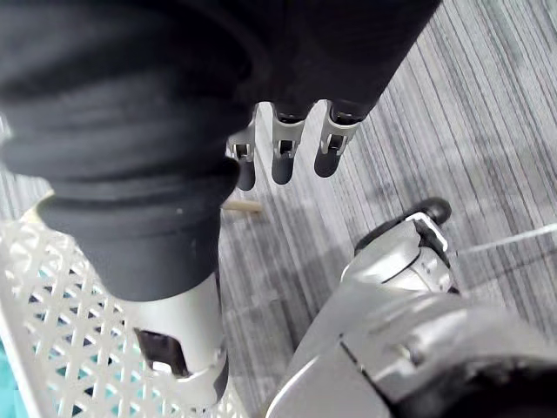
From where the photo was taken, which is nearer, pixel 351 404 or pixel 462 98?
pixel 351 404

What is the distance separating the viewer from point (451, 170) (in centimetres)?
49.0

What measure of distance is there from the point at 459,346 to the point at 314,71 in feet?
0.267

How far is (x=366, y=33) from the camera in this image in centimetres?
6.0

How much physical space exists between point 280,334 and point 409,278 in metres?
0.451

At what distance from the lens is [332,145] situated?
15.9cm

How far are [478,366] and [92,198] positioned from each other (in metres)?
0.090

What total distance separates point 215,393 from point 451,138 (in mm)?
578

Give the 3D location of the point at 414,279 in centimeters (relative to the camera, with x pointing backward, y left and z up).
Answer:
(-23.6, -13.0, -5.4)

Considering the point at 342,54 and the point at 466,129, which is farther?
the point at 466,129

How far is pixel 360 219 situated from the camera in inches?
21.70

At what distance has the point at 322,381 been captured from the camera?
74 mm

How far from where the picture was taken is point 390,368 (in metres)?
0.067

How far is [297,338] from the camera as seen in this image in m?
0.602

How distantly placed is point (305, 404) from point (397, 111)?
56.7 cm

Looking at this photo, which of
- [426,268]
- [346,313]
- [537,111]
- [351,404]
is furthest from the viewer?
[537,111]

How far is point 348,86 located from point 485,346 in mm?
81

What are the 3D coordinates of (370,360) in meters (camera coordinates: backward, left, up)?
(-0.071, -0.027, -0.038)

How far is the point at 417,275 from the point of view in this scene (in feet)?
0.780

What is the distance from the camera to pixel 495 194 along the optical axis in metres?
0.464

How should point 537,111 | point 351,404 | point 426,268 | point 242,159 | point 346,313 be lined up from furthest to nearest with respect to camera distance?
point 537,111, point 426,268, point 242,159, point 346,313, point 351,404

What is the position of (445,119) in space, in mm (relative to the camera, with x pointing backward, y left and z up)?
(-493, -329, 188)

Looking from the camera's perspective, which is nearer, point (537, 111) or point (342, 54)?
point (342, 54)
